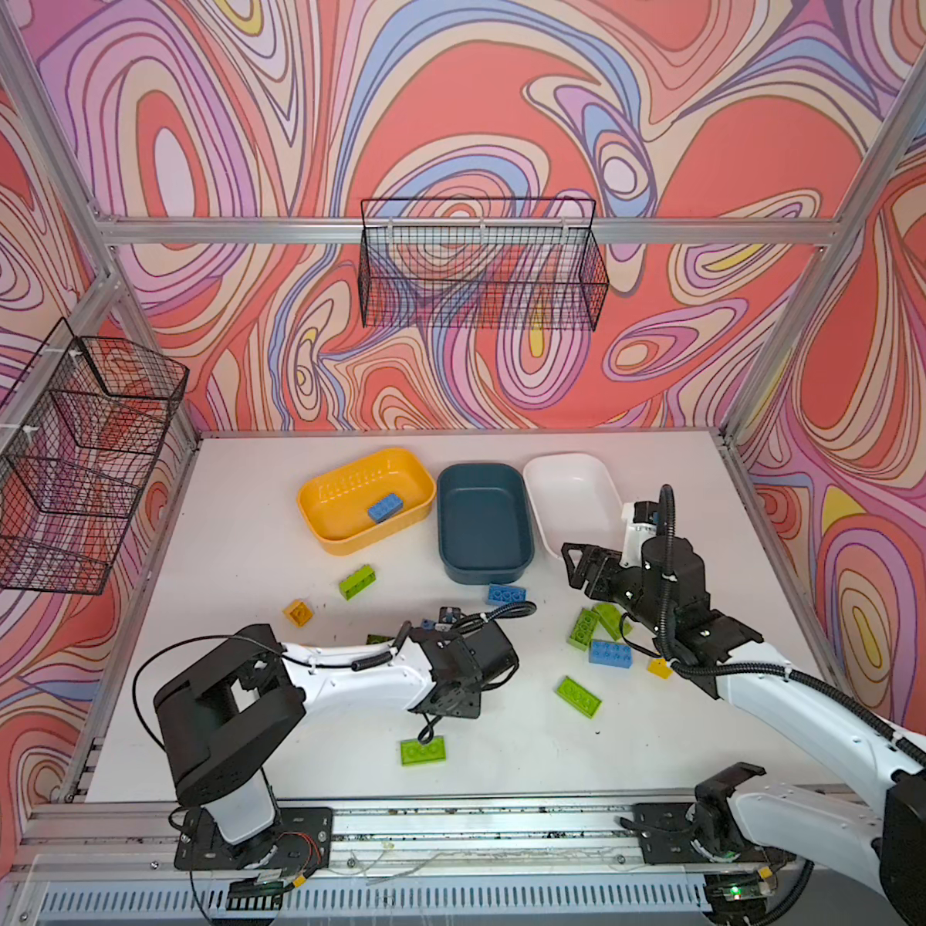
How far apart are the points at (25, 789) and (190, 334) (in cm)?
77.6
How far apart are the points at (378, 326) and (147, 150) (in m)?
0.45
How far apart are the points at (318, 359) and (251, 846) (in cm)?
84.0
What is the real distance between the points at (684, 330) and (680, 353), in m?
0.06
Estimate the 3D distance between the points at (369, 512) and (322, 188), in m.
0.56
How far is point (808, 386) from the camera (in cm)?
105.8
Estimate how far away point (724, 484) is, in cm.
117.6
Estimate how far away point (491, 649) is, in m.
0.68
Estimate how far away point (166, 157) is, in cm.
85.9
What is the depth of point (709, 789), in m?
0.67
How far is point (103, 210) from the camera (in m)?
0.91
